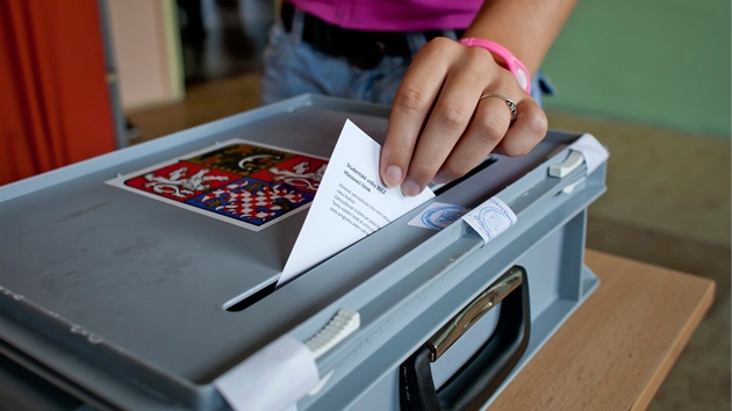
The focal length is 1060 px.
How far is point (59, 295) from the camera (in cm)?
67.3
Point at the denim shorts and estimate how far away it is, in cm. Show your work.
Pixel: (337, 71)
Endpoints: (265, 64), (551, 87)
Span in the image = sqrt((551 - 265)^2 + (87 - 64)^2) = 287 px
Actual span: about 30.5 cm
Distance from the camera = focal length * actual span / span in the image = 1060 * 30.5 / 287 = 112.6 cm
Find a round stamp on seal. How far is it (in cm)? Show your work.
Pixel: (442, 215)
Endpoints: (421, 221), (467, 210)
Span in the image = sqrt((467 - 421)^2 + (221 - 210)^2) = 47 px
Actual span: about 3.5 cm
Distance from the camera = focal length * actual span / span in the image = 1060 * 3.5 / 47 = 78.9 cm
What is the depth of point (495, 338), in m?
0.834
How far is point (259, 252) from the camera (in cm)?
72.9
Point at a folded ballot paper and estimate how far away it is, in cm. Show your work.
Pixel: (347, 203)
Endpoints: (279, 286), (380, 146)
Span in the image = sqrt((380 - 279)^2 + (286 - 146)^2) = 173 px
Actual span: about 11.8 cm
Distance from the camera = focal length * actual span / span in the image = 1060 * 11.8 / 173 = 72.3 cm
